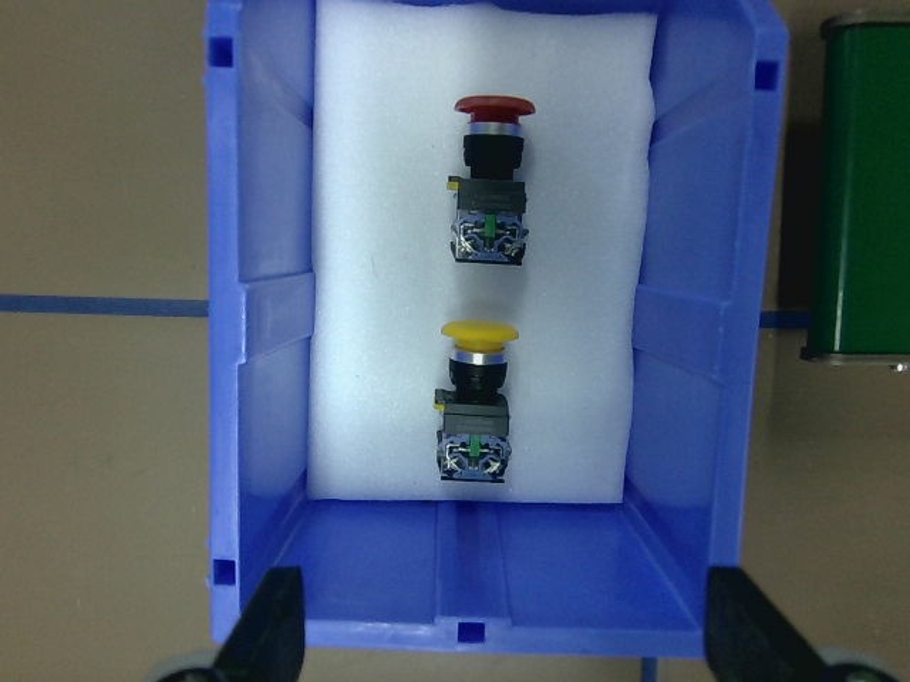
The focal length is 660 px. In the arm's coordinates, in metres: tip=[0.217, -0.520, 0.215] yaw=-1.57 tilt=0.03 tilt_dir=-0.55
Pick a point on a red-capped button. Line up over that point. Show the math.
Red-capped button: pixel (485, 107)
Where the gripper would land: (482, 432)
Offset right in the picture ≈ 0.004 m
Offset up in the picture ≈ 0.152 m
Picture right, in the arm's axes = (cos(yaw), sin(yaw)) = (cos(-1.57), sin(-1.57)) = (0.001, -1.000)
Picture up, in the arm's axes = (-sin(yaw), cos(yaw)) = (1.000, 0.001)
Move = offset right * picture right + offset up * picture up = 0.004 * (0.001, -1.000) + 0.152 * (1.000, 0.001) = (0.152, -0.004) m
New position = tip + move = (0.217, -0.520) + (0.152, -0.004) = (0.369, -0.524) m
Length of the move = sqrt(0.152^2 + (-0.004)^2) = 0.152 m
Already lined up (within 0.02 m)? 0.152 >= 0.02, so no
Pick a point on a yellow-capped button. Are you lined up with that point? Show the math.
Yellow-capped button: pixel (475, 334)
Where the gripper would land: (482, 432)
Offset right in the picture ≈ -0.002 m
Offset up in the picture ≈ 0.048 m
Picture right, in the arm's axes = (cos(yaw), sin(yaw)) = (cos(-1.57), sin(-1.57)) = (0.001, -1.000)
Picture up, in the arm's axes = (-sin(yaw), cos(yaw)) = (1.000, 0.001)
Move = offset right * picture right + offset up * picture up = -0.002 * (0.001, -1.000) + 0.048 * (1.000, 0.001) = (0.048, 0.002) m
New position = tip + move = (0.217, -0.520) + (0.048, 0.002) = (0.265, -0.518) m
Length of the move = sqrt(0.048^2 + 0.002^2) = 0.048 m
Lined up (within 0.02 m)? 0.048 >= 0.02, so no
